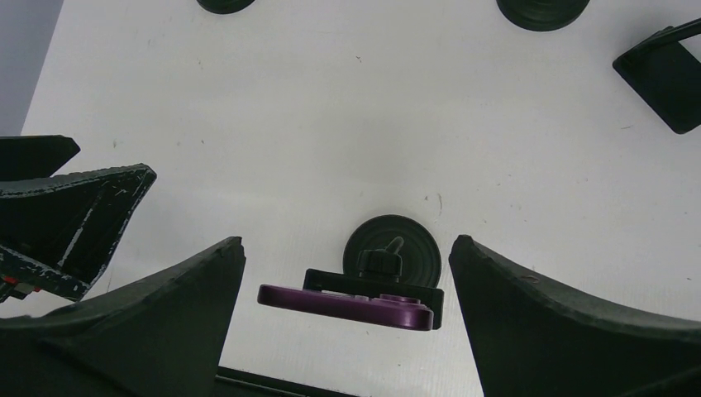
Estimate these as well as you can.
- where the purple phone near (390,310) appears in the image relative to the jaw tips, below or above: below
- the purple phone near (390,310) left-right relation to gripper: right
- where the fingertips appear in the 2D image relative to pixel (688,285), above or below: above
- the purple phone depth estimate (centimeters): 13.2
